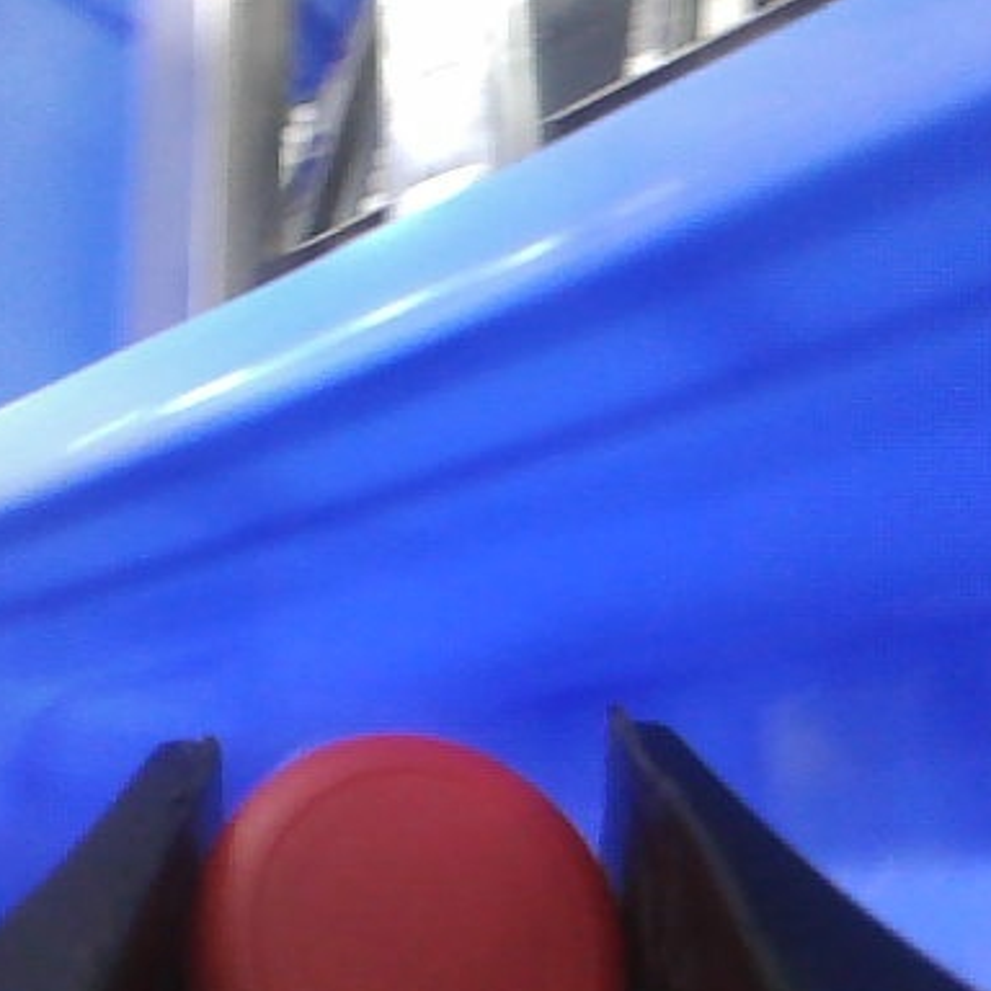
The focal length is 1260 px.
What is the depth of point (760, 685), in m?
0.243
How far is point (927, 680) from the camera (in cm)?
22.5
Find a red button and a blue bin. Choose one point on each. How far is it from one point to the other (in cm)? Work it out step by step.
Red button: pixel (411, 927), depth ~ 9.4 cm
Blue bin: pixel (778, 421), depth ~ 14.9 cm
Offset across the image ~ 5.9 cm
Depth offset = 14.9 - 9.4 = 5.5 cm
Total distance = sqrt(offset across the image**2 + depth offset**2) = sqrt(5.9**2 + 5.5**2) = 8.1 cm
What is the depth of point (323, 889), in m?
0.095
